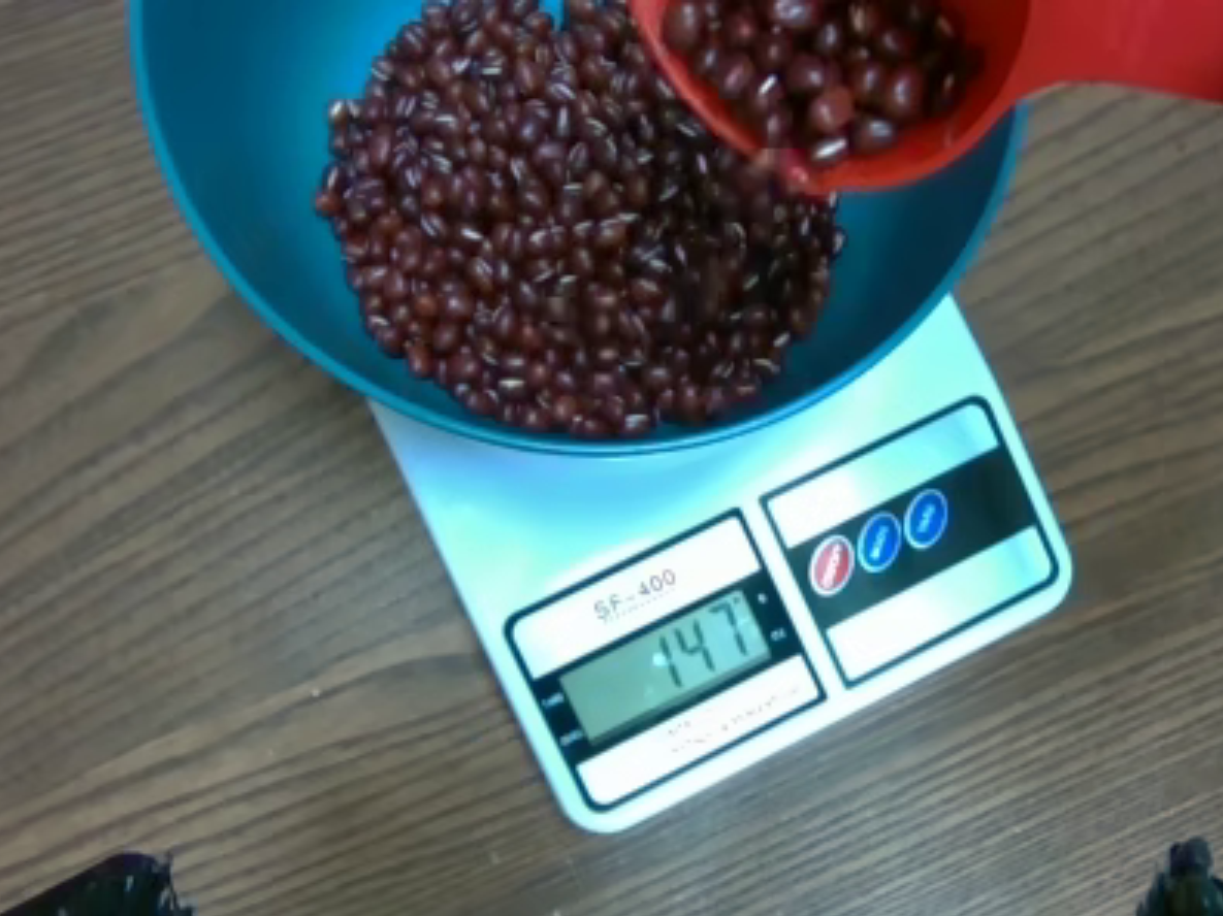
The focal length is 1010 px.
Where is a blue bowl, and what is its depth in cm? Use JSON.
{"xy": [246, 63], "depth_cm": 21.0}
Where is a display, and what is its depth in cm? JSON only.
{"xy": [673, 663], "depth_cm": 26.1}
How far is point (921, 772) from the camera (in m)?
0.280
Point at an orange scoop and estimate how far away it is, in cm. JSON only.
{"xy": [1181, 47], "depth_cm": 11.6}
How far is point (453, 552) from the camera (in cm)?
25.3
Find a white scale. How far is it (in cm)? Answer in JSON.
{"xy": [713, 589], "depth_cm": 26.0}
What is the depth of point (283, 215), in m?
0.220
